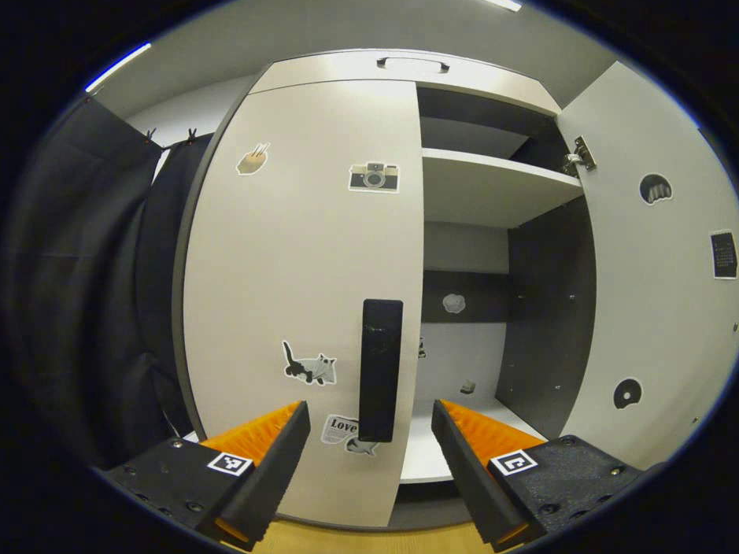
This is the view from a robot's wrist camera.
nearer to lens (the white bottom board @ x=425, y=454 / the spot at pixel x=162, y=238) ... white bottom board @ x=425, y=454
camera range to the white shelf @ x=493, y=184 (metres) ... 0.30
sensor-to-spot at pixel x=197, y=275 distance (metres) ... 0.23
